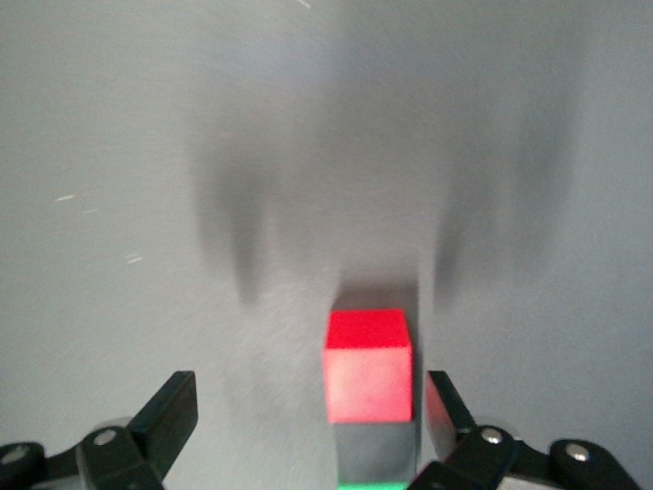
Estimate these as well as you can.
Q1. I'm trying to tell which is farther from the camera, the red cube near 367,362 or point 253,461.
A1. I think point 253,461.

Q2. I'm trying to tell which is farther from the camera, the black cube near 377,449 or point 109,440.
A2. I think the black cube near 377,449.

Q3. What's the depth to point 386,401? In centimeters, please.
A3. It's about 15.5 cm away.

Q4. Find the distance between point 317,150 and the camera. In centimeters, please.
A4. 17.2 cm from the camera.

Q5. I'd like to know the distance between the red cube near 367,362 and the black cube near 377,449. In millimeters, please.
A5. 84 mm or so.

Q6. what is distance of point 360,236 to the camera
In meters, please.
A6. About 0.181 m from the camera.

